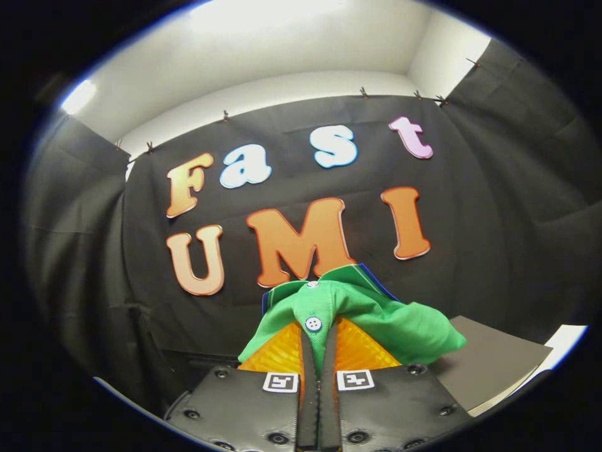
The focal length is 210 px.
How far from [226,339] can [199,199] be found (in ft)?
2.44

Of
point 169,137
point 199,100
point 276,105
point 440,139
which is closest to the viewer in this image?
point 440,139

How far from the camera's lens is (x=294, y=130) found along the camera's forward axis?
917 mm

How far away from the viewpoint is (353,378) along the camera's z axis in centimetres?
5.9

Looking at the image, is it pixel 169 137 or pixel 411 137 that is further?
pixel 169 137

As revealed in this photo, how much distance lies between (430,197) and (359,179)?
0.32 meters

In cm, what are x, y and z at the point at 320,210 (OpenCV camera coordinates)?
(7.3, -6.7, 76.8)

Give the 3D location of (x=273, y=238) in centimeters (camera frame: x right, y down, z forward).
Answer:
(-10.6, 5.5, 76.9)

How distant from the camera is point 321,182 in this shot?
0.80 metres

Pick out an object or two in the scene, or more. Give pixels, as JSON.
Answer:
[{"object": "green shirt", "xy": [362, 307]}]

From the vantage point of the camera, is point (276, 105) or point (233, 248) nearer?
point (233, 248)

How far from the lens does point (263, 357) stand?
0.276 feet

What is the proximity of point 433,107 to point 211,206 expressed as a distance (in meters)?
1.39

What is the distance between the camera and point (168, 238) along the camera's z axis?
0.87 metres

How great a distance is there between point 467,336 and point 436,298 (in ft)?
1.58

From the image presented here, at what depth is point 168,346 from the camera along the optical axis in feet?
2.37

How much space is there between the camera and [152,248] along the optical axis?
875mm

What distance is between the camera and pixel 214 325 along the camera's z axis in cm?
76.1
